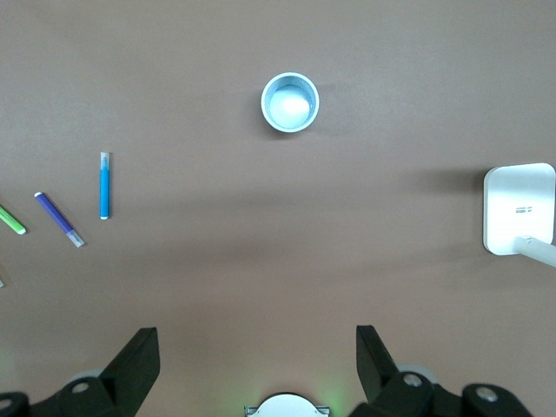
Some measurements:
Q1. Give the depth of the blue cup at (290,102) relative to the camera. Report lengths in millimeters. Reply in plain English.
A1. The z-distance from the camera to the blue cup at (290,102) is 603 millimeters.

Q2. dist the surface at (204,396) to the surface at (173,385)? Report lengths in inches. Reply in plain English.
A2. The surface at (204,396) and the surface at (173,385) sit about 2.9 inches from each other.

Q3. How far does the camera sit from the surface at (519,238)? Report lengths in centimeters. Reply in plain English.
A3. Measured from the camera, the surface at (519,238) is 61.7 centimeters away.

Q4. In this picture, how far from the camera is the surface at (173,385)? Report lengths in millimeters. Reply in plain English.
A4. From the lens, the surface at (173,385) is about 743 millimeters away.

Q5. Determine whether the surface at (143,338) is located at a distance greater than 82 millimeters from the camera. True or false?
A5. True

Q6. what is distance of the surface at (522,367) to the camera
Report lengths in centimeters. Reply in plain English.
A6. The camera sees the surface at (522,367) at a depth of 69.3 centimeters.

